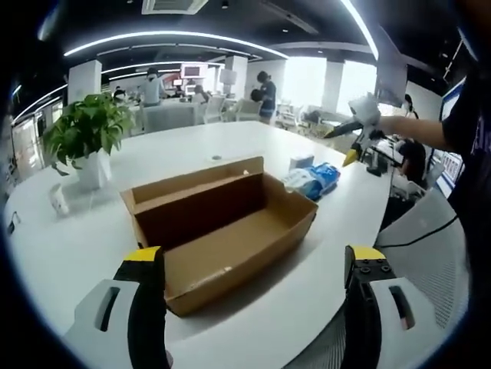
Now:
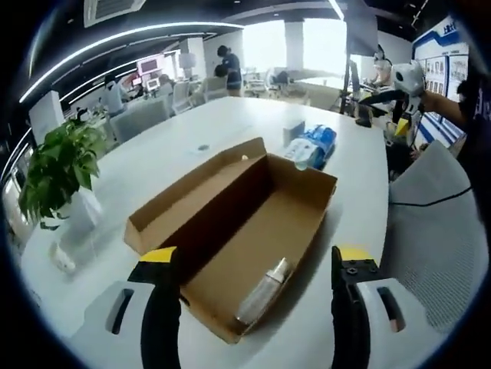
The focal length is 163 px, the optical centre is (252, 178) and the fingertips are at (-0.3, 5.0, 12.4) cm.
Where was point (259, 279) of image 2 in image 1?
[216, 271]
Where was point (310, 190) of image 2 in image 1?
[292, 212]
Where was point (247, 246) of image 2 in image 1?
[218, 243]
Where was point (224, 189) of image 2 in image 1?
[214, 188]
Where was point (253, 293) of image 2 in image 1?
[204, 280]
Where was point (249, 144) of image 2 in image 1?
[251, 161]
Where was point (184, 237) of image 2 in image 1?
[167, 216]
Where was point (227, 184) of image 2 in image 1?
[218, 185]
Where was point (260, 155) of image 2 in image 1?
[257, 172]
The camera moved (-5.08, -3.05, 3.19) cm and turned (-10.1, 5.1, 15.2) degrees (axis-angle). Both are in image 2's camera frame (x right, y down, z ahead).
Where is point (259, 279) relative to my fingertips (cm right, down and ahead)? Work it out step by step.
Match in image 1: (216, 271)
Lens distortion: large, but it has little effect on this depth
With the camera's turn undone = (216, 271) rotated by (10.1, -5.1, -15.2) degrees = (225, 245)
Parallax in x = 225 - 259 = -34 px
Pixels from centre = 225 - 252 = -27 px
Depth = (focal length * move right - pixels from centre * move ahead) / parallax = (163 * (-5.08) - (-27) * 3.19) / (-34) = (-828.04 - (-86.13)) / (-34) = -741.91 / (-34) = 21.8 cm
Right of the camera ~ 1.1 cm
Down from the camera ~ 15.6 cm
From the fingertips = (right, down, depth) - fingertips = (1.1, 15.6, 21.8) - (-0.3, 5.0, 12.4) = (1.4, 10.6, 9.4) cm
Would the fingertips close on that exact spot? no
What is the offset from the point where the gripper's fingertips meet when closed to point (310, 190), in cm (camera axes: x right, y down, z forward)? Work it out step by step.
Match in image 1: (292, 212)
Lens distortion: small
With the camera's turn undone = (292, 212) rotated by (10.1, -5.1, -15.2) degrees = (280, 173)
Parallax in x = 280 - 310 = -30 px
Pixels from centre = 280 - 252 = 28 px
Depth = (focal length * move right - pixels from centre * move ahead) / parallax = (163 * (-5.08) - 28 * 3.19) / (-30) = (-828.04 - 89.32) / (-30) = -917.36 / (-30) = 30.6 cm
Right of the camera ~ 11.4 cm
Down from the camera ~ 2.3 cm
From the fingertips = (right, down, depth) - fingertips = (11.4, 2.3, 30.6) - (-0.3, 5.0, 12.4) = (11.7, -2.7, 18.2) cm
Would the fingertips close on that exact spot? no
